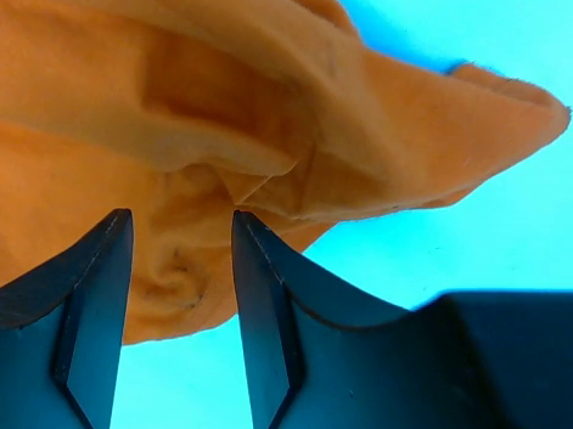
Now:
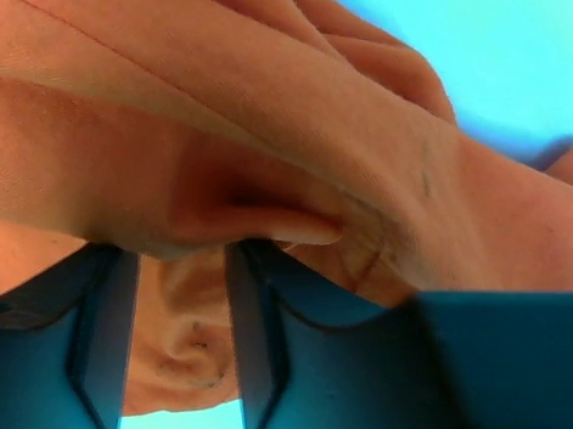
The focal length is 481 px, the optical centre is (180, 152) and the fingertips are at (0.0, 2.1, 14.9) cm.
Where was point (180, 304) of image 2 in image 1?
[161, 224]
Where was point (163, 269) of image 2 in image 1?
[145, 190]
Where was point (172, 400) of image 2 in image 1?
[158, 327]
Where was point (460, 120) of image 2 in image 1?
[364, 39]
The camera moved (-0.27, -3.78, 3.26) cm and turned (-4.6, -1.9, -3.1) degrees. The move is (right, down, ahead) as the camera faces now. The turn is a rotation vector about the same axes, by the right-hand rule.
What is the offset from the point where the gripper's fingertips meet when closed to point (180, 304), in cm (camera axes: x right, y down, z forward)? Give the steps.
Match in image 1: (161, 224)
Lens distortion: small
Corrected for the turn = (161, 224) rotated by (4.6, 1.9, 3.1) degrees = (174, 184)
Parallax in y = 184 − 304 = -120 px
Pixels from centre = 184 − 152 = 32 px
Depth = (focal length × move down − pixels from centre × move ahead) ÷ parallax = (481 × (-3.78) − 32 × 3.26) ÷ (-120) = (-1818.18 − 104.32) ÷ (-120) = -1922.5 ÷ (-120) = 16.0 cm
Right of the camera = (x − centre x) × depth ÷ focal length = (180 − 180) × 16.0 ÷ 481 = 0.0 cm
Down from the camera = (y − centre y) × depth ÷ focal length = (304 − 152) × 16.0 ÷ 481 = 5.1 cm
From the fingertips = (right, down, depth) − fingertips = (0.0, 5.1, 16.0) − (0.0, 2.1, 14.9) = (0.0, 3.0, 1.1) cm
If I closed now, would that point be between the fingertips? no
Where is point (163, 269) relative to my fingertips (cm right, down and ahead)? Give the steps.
Match in image 1: (145, 190)
Lens distortion: small
Corrected for the turn = (145, 190) rotated by (4.6, 1.9, 3.1) degrees = (160, 150)
Parallax in y = 150 − 269 = -119 px
Pixels from centre = 150 − 152 = -2 px
Depth = (focal length × move down − pixels from centre × move ahead) ÷ parallax = (481 × (-3.78) − (-2) × 3.26) ÷ (-119) = (-1818.18 − (-6.52)) ÷ (-119) = -1811.66 ÷ (-119) = 15.2 cm
Right of the camera = (x − centre x) × depth ÷ focal length = (163 − 180) × 15.2 ÷ 481 = -0.5 cm
Down from the camera = (y − centre y) × depth ÷ focal length = (269 − 152) × 15.2 ÷ 481 = 3.7 cm
From the fingertips = (right, down, depth) − fingertips = (-0.5, 3.7, 15.2) − (0.0, 2.1, 14.9) = (-0.5, 1.6, 0.3) cm
If I closed now, would that point be between the fingertips? maybe
